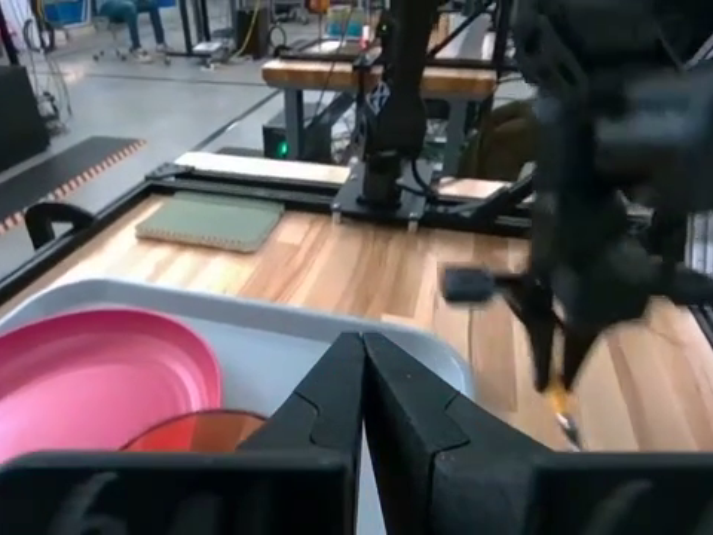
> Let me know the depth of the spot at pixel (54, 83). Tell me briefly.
I'd say 4518 millimetres.
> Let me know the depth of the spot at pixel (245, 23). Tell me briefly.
I'd say 5786 millimetres.
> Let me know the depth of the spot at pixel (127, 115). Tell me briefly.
I'd say 4271 millimetres.
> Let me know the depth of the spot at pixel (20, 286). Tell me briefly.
I'd say 528 millimetres.
